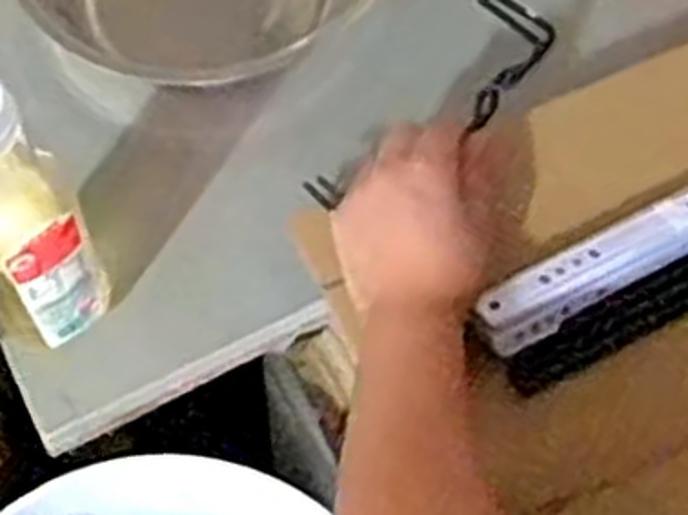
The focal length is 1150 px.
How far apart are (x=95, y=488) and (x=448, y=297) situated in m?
0.286

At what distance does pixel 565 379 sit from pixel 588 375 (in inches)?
0.50

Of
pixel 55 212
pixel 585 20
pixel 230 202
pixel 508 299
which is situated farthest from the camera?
pixel 585 20

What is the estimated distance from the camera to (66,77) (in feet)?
2.444

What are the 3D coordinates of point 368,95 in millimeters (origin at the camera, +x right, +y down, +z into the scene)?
(16, -107, 760)

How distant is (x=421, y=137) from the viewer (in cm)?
63.0

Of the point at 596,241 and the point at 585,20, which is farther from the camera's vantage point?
the point at 585,20

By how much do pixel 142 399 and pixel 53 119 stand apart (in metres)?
0.199

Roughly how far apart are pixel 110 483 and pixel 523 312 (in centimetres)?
29.9

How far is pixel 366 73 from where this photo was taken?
2.526 ft

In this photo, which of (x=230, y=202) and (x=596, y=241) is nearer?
(x=596, y=241)

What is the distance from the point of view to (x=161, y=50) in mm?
765

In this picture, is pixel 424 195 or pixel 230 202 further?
pixel 230 202

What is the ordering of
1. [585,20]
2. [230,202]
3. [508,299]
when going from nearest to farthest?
[508,299], [230,202], [585,20]

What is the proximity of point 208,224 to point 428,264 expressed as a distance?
16.6 cm

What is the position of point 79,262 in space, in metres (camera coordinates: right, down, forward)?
(-0.141, 0.003, 0.609)

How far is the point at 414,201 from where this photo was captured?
0.614 metres

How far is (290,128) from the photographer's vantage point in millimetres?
747

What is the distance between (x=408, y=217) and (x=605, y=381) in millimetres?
134

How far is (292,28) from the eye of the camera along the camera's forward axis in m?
0.811

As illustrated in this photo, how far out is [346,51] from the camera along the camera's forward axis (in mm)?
772

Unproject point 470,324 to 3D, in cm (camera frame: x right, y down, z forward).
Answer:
(6.6, 3.5, 62.2)

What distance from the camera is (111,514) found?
0.757m
